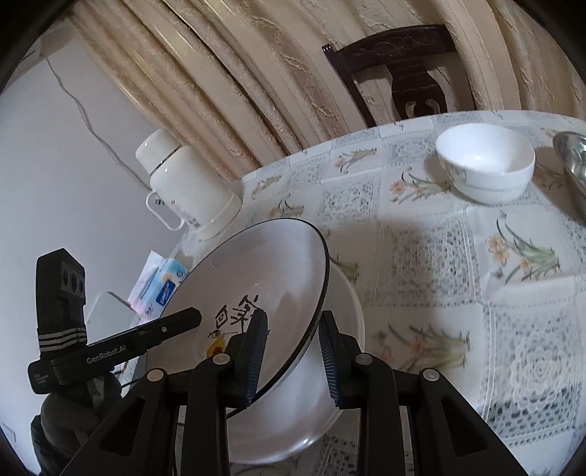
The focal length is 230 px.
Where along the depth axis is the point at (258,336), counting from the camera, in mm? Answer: 99mm
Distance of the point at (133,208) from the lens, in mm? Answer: 768mm
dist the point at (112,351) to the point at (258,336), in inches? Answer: 4.3in
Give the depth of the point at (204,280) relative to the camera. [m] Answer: 0.218m
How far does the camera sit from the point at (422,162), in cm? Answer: 25.1cm
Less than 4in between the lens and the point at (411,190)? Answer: no
